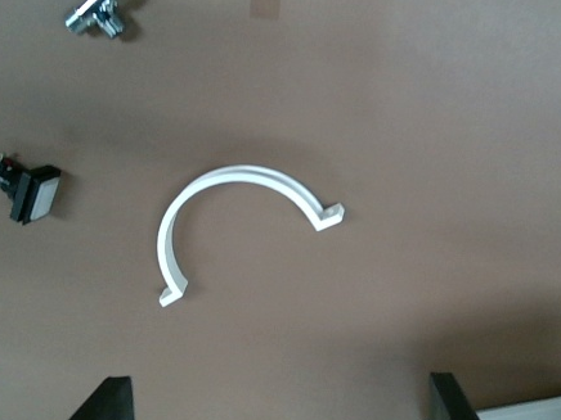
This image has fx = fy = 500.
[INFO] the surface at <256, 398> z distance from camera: 56 centimeters
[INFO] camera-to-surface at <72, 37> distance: 42 centimeters
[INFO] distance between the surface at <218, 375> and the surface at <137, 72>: 33 centimeters
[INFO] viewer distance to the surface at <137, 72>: 43 centimeters
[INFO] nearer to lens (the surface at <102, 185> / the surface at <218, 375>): The surface at <102, 185>
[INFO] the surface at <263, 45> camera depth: 41 centimeters
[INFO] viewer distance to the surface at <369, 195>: 46 centimeters
